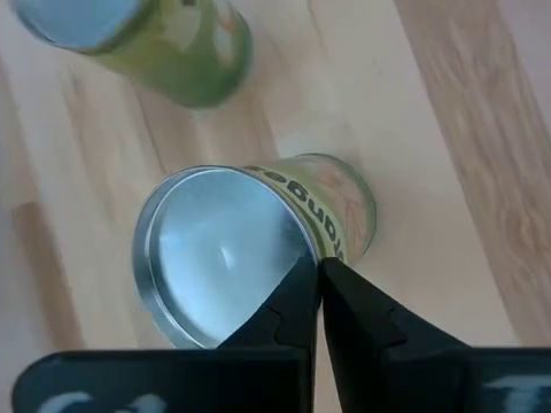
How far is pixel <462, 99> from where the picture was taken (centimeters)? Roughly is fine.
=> 19 cm.
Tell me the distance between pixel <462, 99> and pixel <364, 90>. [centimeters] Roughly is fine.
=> 5 cm.
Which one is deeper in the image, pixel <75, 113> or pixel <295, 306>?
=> Pixel <75, 113>.
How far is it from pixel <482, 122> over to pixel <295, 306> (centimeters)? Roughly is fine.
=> 17 cm.
